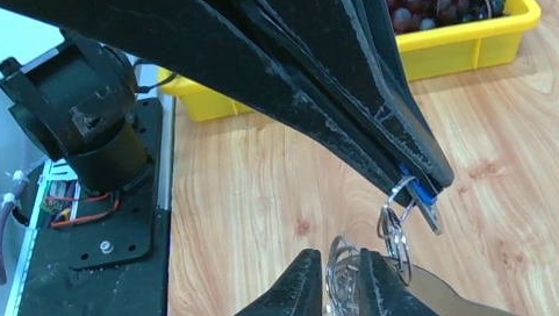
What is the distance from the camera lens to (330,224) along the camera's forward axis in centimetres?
42.0

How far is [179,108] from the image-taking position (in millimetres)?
553

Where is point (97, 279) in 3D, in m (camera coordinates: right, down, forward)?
(-0.149, 0.101, 0.425)

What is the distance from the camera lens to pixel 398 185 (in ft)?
0.41

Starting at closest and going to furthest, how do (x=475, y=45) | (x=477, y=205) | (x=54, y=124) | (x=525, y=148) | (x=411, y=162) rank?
1. (x=411, y=162)
2. (x=54, y=124)
3. (x=477, y=205)
4. (x=525, y=148)
5. (x=475, y=45)

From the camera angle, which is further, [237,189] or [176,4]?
[237,189]

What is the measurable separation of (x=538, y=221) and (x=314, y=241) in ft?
0.61

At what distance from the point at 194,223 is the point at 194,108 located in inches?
4.94

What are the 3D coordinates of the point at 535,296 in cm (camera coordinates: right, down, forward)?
(19.0, 10.2, 34.2)

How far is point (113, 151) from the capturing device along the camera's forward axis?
44.2 cm

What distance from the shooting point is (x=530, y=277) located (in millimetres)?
353

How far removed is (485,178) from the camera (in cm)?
42.0

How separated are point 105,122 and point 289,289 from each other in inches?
12.70

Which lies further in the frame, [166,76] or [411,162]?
[166,76]

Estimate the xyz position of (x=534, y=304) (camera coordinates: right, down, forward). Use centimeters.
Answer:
(18.7, 10.7, 33.8)

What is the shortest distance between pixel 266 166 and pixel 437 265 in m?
0.18

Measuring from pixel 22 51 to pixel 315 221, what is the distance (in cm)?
24.5

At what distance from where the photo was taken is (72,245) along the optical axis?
1.471ft

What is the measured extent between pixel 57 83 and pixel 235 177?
0.17 m

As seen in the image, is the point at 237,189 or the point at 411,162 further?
the point at 237,189

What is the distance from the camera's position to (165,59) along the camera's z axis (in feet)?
0.31

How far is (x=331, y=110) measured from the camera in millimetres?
110

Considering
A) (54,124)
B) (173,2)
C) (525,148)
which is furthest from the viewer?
(525,148)
